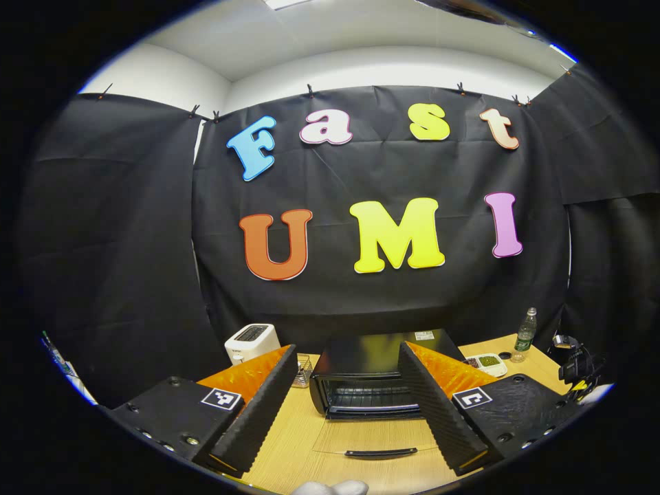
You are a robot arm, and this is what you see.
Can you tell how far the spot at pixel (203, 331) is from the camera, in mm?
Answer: In camera coordinates, the spot at pixel (203, 331) has a depth of 734 mm.
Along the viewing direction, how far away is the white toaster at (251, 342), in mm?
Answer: The white toaster at (251, 342) appears at a camera distance of 533 mm.
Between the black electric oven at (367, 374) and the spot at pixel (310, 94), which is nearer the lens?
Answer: In the depth comparison of the spot at pixel (310, 94) and the black electric oven at (367, 374), the closer one is the black electric oven at (367, 374).
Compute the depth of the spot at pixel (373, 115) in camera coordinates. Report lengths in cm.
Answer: Measured from the camera, the spot at pixel (373, 115) is 71.7 cm away.
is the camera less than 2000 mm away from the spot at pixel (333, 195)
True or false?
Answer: True
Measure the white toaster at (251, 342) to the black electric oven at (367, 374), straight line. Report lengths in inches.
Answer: distance from the white toaster at (251, 342) to the black electric oven at (367, 374) is roughly 14.0 in
